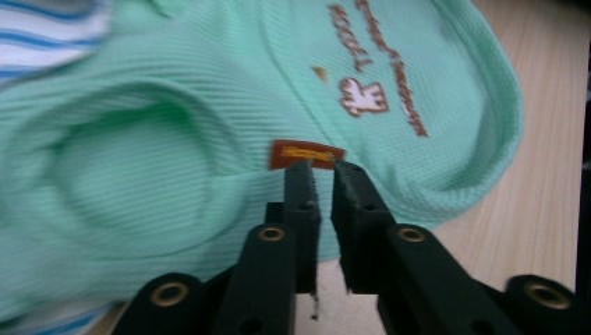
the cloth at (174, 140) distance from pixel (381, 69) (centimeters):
10.0
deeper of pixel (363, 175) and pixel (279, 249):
pixel (363, 175)
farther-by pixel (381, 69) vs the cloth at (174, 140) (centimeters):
4.5
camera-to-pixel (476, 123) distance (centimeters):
14.8
